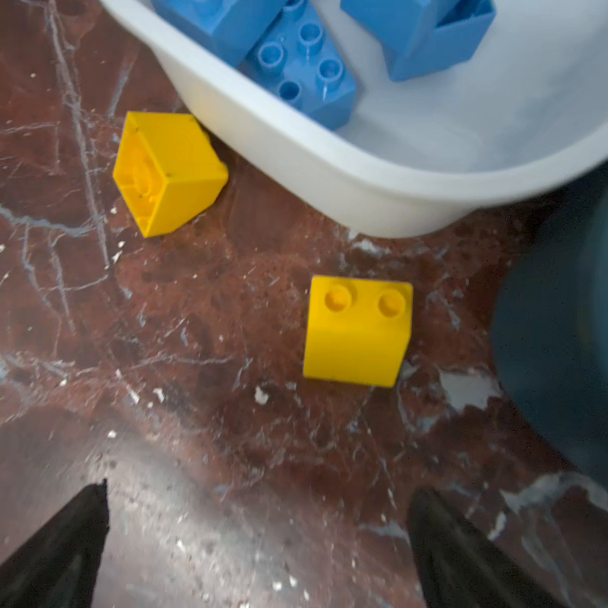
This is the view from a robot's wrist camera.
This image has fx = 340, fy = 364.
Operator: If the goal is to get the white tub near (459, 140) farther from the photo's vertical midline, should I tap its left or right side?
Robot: left
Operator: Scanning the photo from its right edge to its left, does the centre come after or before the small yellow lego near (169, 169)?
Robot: before
